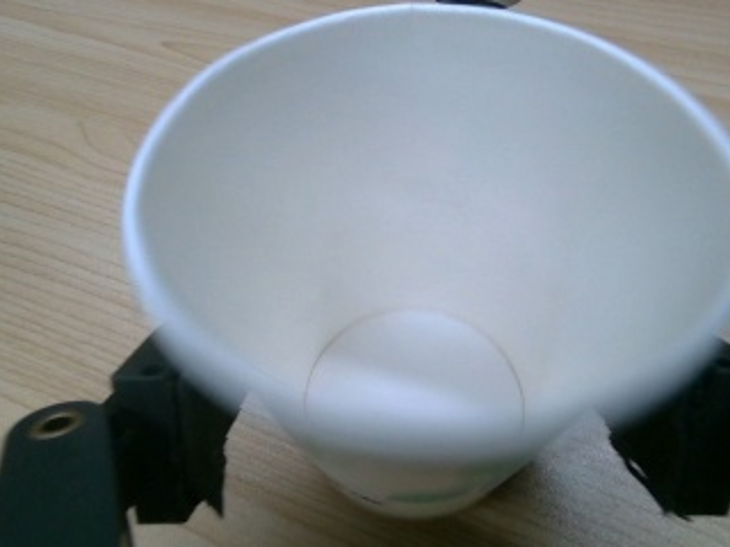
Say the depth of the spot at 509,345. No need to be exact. Somewhere near 12 centimetres.
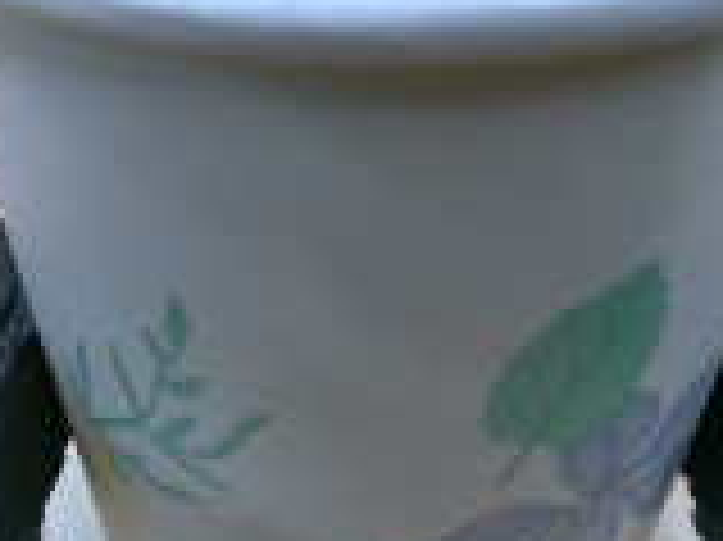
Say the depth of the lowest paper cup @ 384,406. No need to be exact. Somewhere near 6 centimetres.
